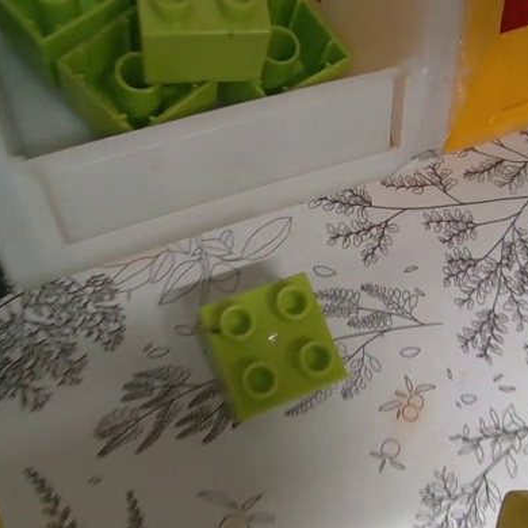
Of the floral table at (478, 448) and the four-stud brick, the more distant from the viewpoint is the floral table.
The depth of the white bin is 5 in.
